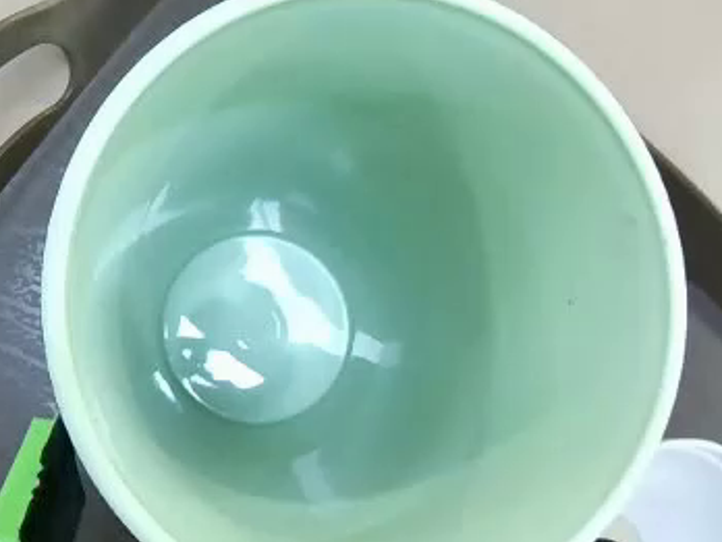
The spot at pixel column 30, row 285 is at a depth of 23.0 cm.
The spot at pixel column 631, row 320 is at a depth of 11.1 cm.
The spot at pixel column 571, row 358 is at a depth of 12.4 cm.
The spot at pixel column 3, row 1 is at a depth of 24.0 cm.
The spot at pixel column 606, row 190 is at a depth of 11.2 cm.
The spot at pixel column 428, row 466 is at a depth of 14.5 cm.
